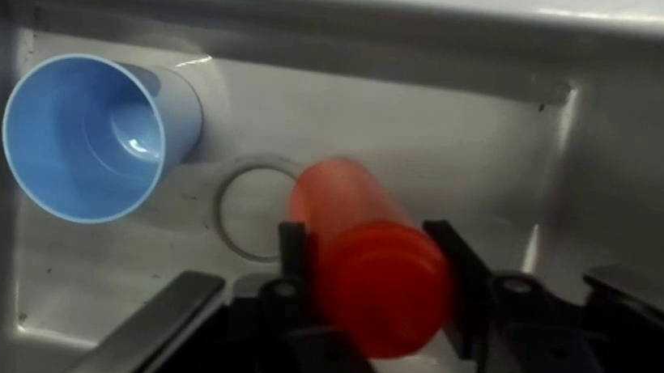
Who's farther from the camera here, point <632, 76> or point <209, 65>? -> point <209, 65>
Under 100 millimetres from the camera, point <98, 193>? -> no
Point <70, 282> — depth in millimetres? -> ~236 millimetres
How far away from the viewer does point <27, 122> sit in millimetres? -> ~166 millimetres
So how far away from us is point <24, 301> in this picture in millimetres? -> ~238 millimetres
i need the depth for point <81, 295>
In millimetres, please. -> ~236 millimetres
